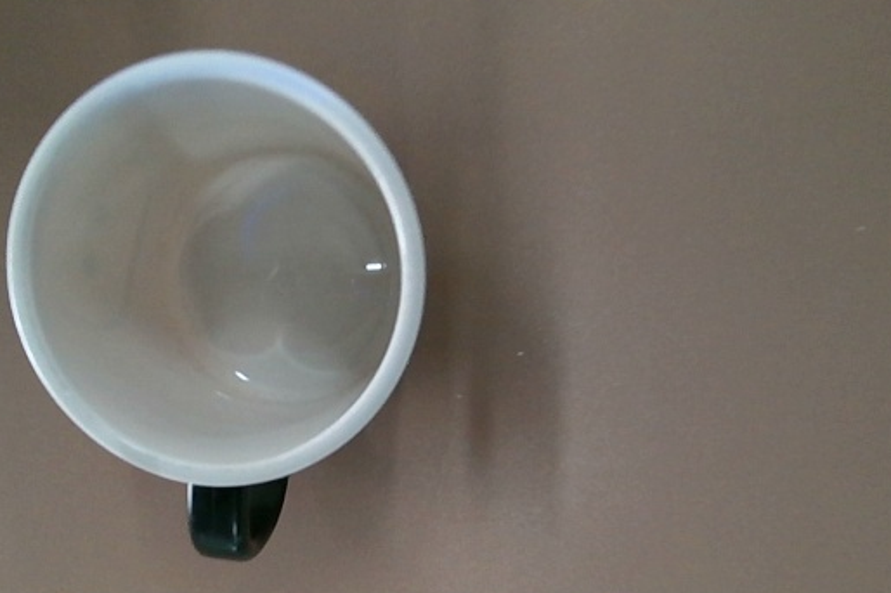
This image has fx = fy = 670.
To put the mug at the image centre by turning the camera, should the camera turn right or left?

Left.

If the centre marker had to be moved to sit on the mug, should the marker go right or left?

Left.

